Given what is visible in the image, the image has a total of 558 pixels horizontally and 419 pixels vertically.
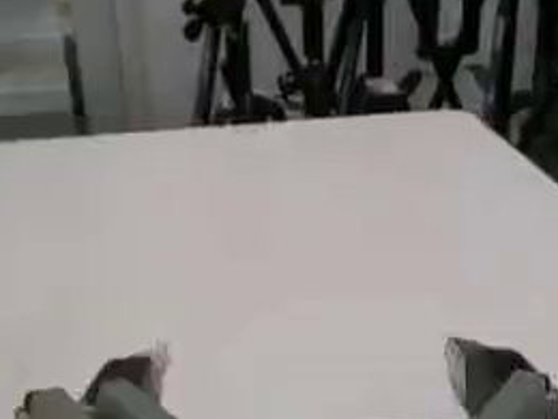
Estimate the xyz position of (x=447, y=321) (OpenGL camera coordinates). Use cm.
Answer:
(9.4, -6.2, -39.5)

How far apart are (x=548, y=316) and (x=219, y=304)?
188 millimetres

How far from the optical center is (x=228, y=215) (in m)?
0.539

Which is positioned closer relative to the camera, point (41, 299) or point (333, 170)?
point (41, 299)

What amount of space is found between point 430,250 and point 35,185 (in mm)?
343

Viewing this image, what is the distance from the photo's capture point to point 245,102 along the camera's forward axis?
1192mm

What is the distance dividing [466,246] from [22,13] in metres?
1.233

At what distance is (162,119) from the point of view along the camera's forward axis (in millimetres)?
1701

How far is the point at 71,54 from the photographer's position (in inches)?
40.28

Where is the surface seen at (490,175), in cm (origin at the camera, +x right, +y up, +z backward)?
(17.7, 2.9, -58.9)

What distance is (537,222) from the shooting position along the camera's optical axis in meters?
0.503

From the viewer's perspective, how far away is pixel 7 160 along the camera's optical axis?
67.3 cm

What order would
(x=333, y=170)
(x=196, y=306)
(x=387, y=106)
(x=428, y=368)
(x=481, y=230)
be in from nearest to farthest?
(x=428, y=368)
(x=196, y=306)
(x=481, y=230)
(x=333, y=170)
(x=387, y=106)

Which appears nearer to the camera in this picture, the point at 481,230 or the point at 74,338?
the point at 74,338

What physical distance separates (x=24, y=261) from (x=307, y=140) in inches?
11.73

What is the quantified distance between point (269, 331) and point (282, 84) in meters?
0.945

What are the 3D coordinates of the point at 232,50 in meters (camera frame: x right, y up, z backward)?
(-0.074, 0.256, -1.156)

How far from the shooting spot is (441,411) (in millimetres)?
328

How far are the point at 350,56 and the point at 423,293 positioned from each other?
94.1 cm

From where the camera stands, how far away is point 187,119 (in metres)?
1.707

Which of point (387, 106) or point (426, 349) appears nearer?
point (426, 349)

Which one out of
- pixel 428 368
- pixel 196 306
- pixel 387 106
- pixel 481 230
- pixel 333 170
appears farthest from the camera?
pixel 387 106

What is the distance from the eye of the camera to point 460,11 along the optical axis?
1477 millimetres
